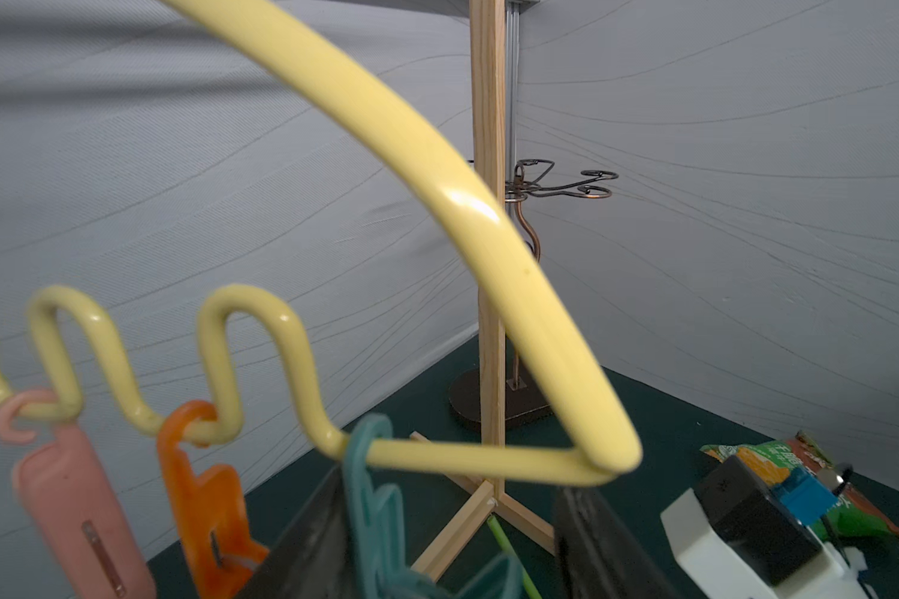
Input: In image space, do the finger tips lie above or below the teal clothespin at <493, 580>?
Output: above
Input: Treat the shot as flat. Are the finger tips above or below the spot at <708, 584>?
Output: above
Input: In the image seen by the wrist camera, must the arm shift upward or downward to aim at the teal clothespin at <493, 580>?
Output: down
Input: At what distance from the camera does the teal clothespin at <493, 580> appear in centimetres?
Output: 8.9
